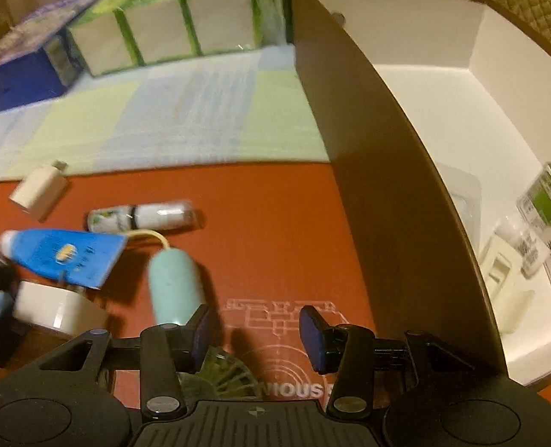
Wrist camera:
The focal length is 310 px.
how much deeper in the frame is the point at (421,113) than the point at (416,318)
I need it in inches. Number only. 6.4
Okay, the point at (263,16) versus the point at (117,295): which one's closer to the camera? point at (117,295)
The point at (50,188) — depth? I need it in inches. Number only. 9.8
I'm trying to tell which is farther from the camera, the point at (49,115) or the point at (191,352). point at (49,115)
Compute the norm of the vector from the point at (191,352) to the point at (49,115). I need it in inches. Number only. 16.3
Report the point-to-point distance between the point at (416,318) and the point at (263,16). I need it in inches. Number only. 14.5
